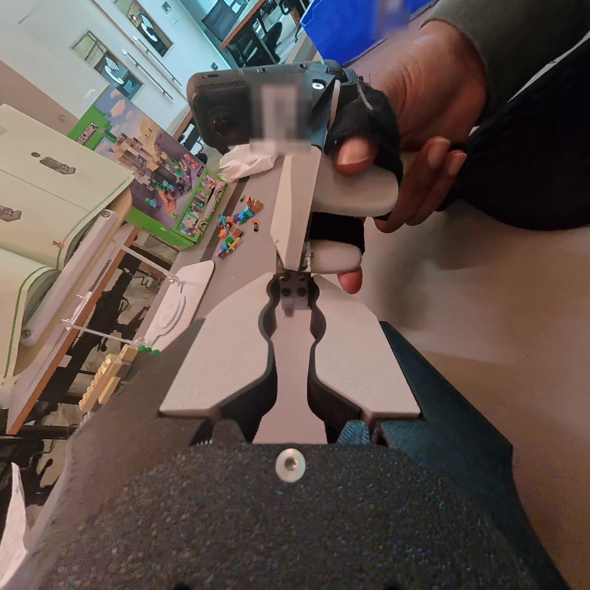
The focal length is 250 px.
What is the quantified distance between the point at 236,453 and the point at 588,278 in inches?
8.12

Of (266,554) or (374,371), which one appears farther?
(374,371)

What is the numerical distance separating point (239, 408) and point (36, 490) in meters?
2.494

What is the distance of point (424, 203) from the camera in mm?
165

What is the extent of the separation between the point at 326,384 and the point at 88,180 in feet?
1.583

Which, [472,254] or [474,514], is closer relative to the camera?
[474,514]

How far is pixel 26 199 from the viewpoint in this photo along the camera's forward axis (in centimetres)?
33.1

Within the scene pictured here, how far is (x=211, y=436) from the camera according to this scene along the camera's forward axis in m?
0.058

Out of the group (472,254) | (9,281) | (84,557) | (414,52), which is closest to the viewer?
(84,557)

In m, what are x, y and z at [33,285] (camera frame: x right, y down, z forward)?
(-0.323, -0.011, 0.306)

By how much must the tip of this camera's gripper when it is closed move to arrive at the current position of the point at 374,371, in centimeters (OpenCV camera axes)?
(2.5, 3.2, -7.0)

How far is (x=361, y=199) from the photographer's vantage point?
0.373 feet

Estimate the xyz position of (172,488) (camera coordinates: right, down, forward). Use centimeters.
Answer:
(-2.2, 3.6, 4.5)

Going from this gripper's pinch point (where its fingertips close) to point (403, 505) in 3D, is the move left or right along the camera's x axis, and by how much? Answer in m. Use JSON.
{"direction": "right", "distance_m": 0.021}

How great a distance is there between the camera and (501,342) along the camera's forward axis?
0.154 meters

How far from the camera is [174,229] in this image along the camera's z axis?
20.98 inches

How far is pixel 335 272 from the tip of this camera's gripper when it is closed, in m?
0.026

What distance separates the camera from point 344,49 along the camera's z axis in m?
0.481

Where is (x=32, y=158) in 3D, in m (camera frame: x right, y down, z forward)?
(-0.372, -0.194, 0.350)

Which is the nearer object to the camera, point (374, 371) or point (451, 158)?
point (374, 371)

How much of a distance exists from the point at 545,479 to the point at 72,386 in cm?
263.3

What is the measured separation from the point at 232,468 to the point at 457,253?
213 millimetres

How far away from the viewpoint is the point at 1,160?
0.334 m

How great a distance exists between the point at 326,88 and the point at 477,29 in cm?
11.1

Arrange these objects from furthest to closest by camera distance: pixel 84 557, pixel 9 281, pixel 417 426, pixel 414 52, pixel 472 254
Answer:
pixel 9 281, pixel 472 254, pixel 414 52, pixel 417 426, pixel 84 557

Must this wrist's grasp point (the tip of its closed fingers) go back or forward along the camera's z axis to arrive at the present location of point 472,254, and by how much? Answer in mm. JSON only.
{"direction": "forward", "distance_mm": 44}

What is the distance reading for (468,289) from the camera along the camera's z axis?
178mm
